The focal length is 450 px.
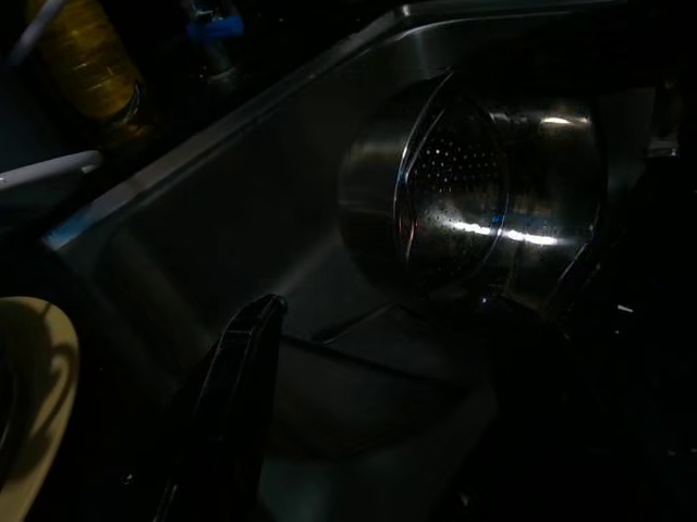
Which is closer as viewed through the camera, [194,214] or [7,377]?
[7,377]

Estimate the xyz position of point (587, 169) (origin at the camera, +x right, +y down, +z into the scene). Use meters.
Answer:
(0.151, -0.055, 0.281)

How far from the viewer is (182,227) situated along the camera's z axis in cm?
42.4

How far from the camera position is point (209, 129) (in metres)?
0.436

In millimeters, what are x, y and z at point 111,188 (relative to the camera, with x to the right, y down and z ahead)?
(-215, -59, 394)

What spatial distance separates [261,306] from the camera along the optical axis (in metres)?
0.100

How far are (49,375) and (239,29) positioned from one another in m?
0.373

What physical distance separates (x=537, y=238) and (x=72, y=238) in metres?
0.360

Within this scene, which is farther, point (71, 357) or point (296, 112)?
point (296, 112)

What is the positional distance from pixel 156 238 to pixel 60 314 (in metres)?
0.204

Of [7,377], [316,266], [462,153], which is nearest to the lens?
[7,377]

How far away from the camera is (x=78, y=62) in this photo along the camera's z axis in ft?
1.350

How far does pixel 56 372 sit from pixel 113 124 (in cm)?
33.4

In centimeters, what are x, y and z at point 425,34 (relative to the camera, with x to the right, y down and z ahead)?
(9.3, -27.8, 55.5)

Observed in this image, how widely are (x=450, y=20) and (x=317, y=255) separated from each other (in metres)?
0.331

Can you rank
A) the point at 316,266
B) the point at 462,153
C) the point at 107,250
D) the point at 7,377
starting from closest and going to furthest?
the point at 7,377
the point at 462,153
the point at 107,250
the point at 316,266

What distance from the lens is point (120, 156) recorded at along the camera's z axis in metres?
0.428

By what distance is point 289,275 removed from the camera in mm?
523

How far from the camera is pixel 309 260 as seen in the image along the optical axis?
53.7 centimetres

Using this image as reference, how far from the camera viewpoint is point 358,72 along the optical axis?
0.534 metres

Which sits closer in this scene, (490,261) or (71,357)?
(71,357)

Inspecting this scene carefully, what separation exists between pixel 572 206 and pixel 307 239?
32.0 centimetres

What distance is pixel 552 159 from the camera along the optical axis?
0.278m
